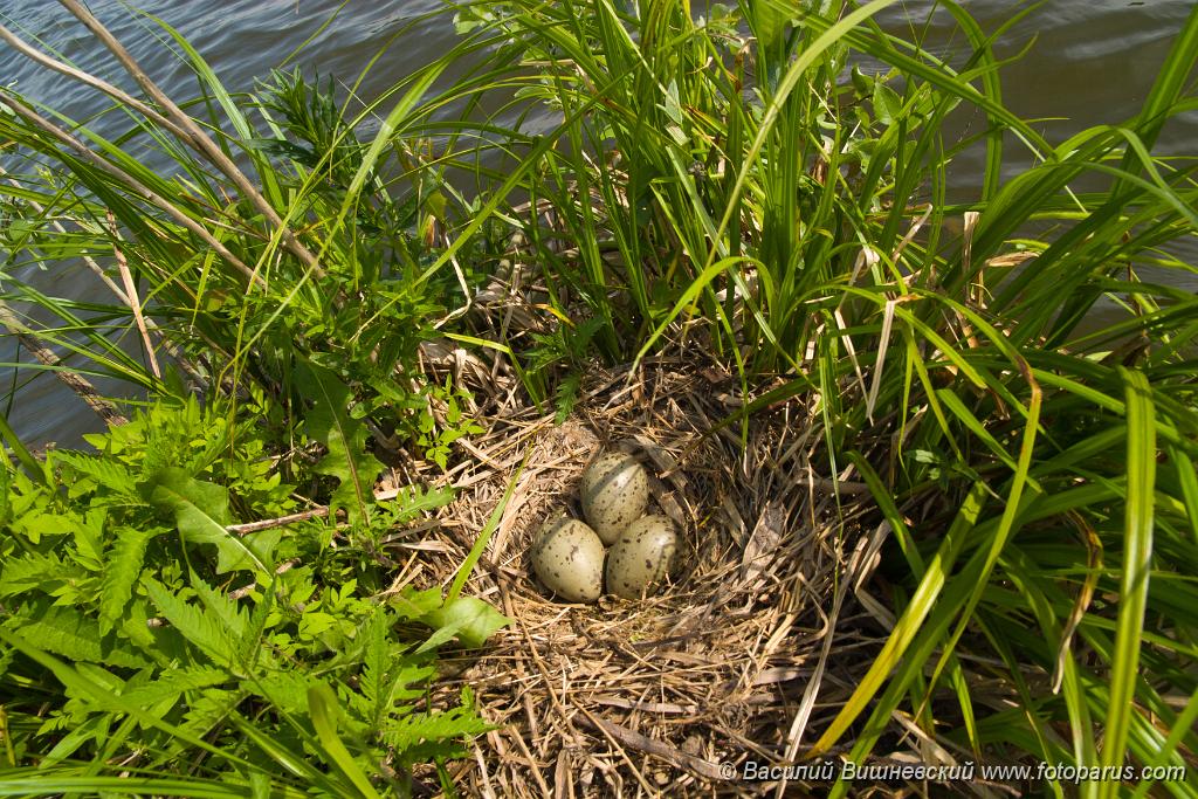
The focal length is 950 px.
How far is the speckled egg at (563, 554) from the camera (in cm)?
54.7
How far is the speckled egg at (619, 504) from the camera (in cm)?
56.5
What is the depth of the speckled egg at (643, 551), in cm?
54.3
